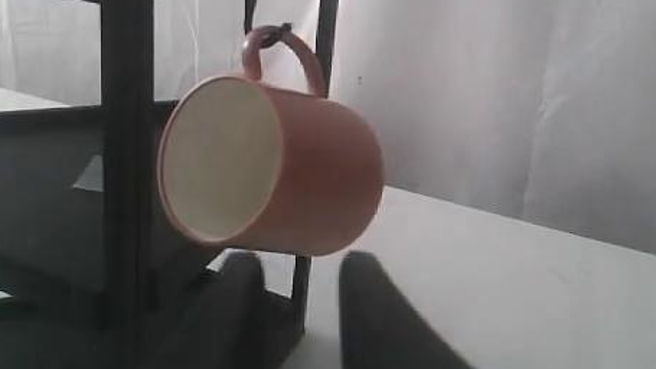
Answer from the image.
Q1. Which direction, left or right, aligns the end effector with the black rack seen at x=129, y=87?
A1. left

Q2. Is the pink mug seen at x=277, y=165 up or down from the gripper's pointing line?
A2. down

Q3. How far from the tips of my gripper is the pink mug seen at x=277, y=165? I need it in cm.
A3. 20.2cm

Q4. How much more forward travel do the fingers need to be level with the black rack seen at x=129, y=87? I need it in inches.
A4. 7.1in

